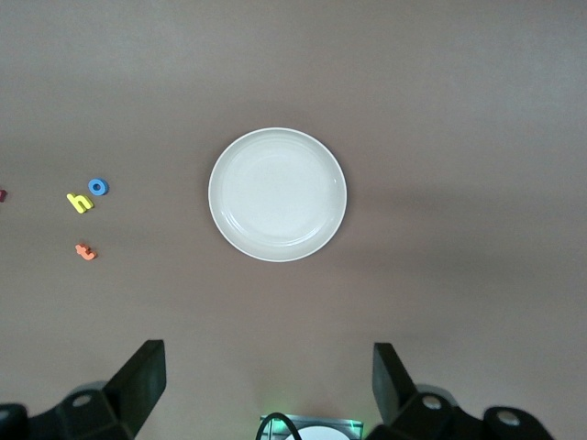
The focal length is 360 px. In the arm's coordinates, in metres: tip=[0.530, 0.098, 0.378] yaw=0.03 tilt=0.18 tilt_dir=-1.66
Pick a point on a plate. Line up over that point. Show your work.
Plate: pixel (278, 187)
Going straight down, the gripper lands at: (291, 188)
Error right in the picture ≈ -0.019 m
Error up in the picture ≈ 0.001 m
Picture right, in the arm's axes = (cos(yaw), sin(yaw)) = (cos(0.03), sin(0.03)) = (1.000, 0.030)
Picture up, in the arm's axes = (-sin(yaw), cos(yaw)) = (-0.030, 1.000)
Move = error right × picture right + error up × picture up = -0.019 × (1.000, 0.030) + 0.001 × (-0.030, 1.000) = (-0.019, 0.000) m
New position = tip + move = (0.530, 0.098) + (-0.019, 0.000) = (0.511, 0.098) m
Distance to move = √((-0.019)² + 0.000²) = 0.019 m
Already lined up (within 0.02 m)? 0.019 < 0.02, so yes
